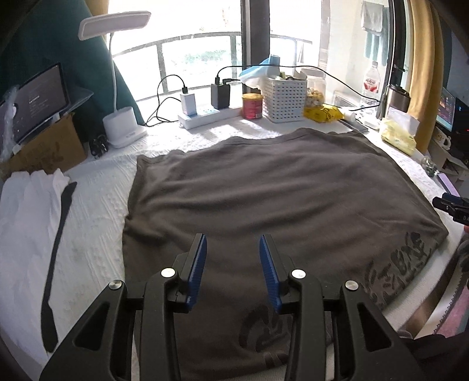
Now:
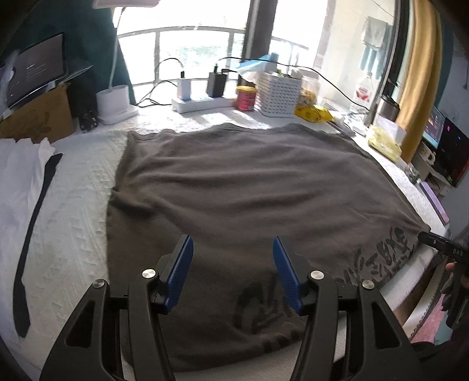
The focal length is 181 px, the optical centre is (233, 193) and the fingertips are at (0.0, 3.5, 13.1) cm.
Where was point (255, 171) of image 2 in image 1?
[263, 188]
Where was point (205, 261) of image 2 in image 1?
[213, 286]
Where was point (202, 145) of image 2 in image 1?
[210, 164]
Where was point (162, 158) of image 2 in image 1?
[171, 183]
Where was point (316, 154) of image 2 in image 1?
[327, 161]
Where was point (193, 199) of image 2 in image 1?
[202, 224]
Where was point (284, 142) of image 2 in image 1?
[293, 151]
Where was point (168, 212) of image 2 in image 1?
[179, 240]
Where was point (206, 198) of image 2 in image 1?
[214, 223]
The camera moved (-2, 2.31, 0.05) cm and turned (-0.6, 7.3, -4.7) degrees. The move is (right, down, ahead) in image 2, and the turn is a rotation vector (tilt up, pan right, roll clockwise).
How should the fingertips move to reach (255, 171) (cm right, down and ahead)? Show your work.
Same point in image 1: (263, 188)
Lens distortion: small
Without the rotation = (263, 188) rotated by (0.6, -7.3, 4.7) degrees = (240, 188)
Disparity in y = 188 − 171 = 17 px
Pixels from centre = 188 − 193 = -5 px
Depth = (focal length × move down − pixels from centre × move ahead) / disparity = (181 × 2.31 − (-5) × 0.05) / 17 = (418.11 − (-0.25)) / 17 = 418.36 / 17 = 24.6 cm
Right of the camera = (x − centre x) × depth / focal length = (255 − 233) × 24.6 / 181 = 3.0 cm
Down from the camera = (y − centre y) × depth / focal length = (171 − 193) × 24.6 / 181 = -3.0 cm
Offset = (right, down, depth) − fingertips = (3.0, -3.0, 24.6) − (0.0, 3.5, 13.1) = (3.0, -6.5, 11.5) cm
Between the fingers? no
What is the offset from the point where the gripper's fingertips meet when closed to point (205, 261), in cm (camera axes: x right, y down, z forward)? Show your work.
Same point in image 1: (213, 286)
Lens distortion: large, but it mostly cancels out here
Without the rotation = (213, 286) rotated by (0.6, -7.3, 4.7) degrees = (182, 283)
Disparity in x = 182 − 205 = -23 px
Pixels from centre = 182 − 233 = -51 px
Depth = (focal length × move right − pixels from centre × move ahead) / disparity = (181 × (-2) − (-51) × 0.05) / (-23) = (-362 − (-2.55)) / (-23) = -359.45 / (-23) = 15.6 cm
Right of the camera ≈ -2.6 cm
Down from the camera ≈ 6.2 cm
Offset = (right, down, depth) − fingertips = (-2.6, 6.2, 15.6) − (0.0, 3.5, 13.1) = (-2.6, 2.7, 2.5) cm
Between the fingers? no
